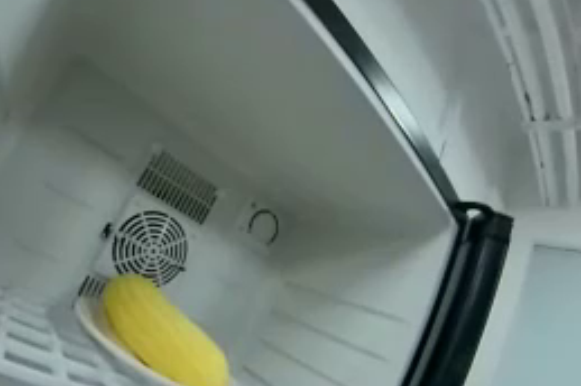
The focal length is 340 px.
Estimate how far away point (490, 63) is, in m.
1.79
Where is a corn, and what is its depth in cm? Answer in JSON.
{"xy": [173, 346], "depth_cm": 21.9}
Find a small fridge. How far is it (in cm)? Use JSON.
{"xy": [113, 79], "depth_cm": 29.8}
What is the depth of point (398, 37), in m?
1.33
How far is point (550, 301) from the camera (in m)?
2.14
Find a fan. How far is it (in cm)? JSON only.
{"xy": [149, 247], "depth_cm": 33.5}
